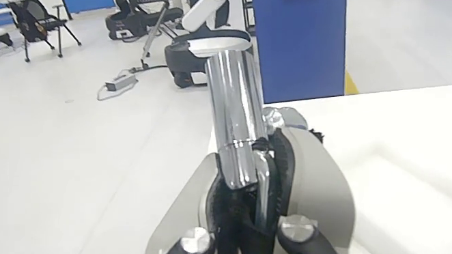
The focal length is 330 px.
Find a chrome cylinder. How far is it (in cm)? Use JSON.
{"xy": [235, 86], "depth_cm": 11.7}
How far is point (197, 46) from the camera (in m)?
2.732
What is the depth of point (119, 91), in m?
3.092
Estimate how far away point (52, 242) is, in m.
1.544
